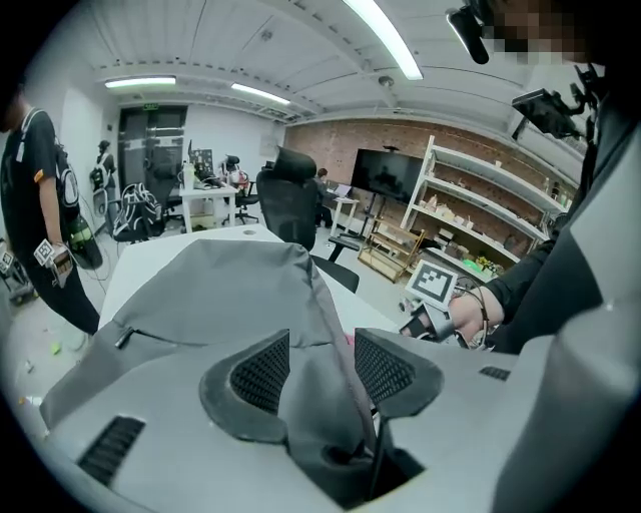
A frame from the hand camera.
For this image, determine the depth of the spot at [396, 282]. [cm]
200.9 cm
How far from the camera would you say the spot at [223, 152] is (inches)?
135.9 in
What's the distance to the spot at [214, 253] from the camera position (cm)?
26.1 cm
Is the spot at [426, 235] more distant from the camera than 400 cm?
no
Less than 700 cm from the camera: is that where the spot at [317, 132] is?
yes
